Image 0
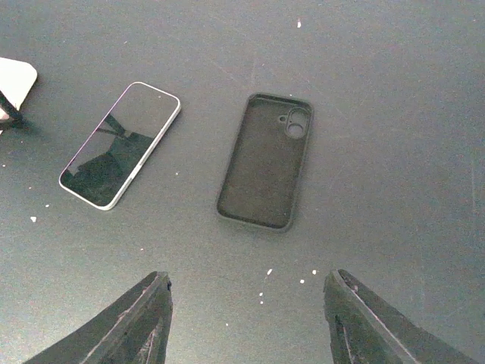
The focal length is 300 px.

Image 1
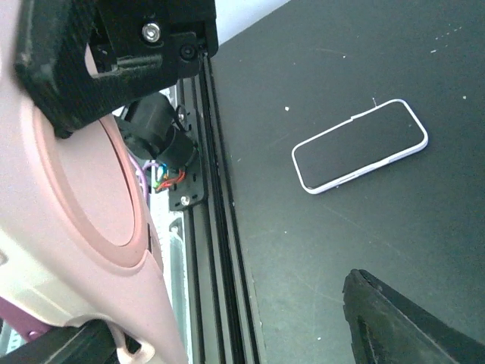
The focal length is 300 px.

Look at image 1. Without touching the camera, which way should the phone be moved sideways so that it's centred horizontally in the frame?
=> Left
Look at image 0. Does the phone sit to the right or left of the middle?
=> Left
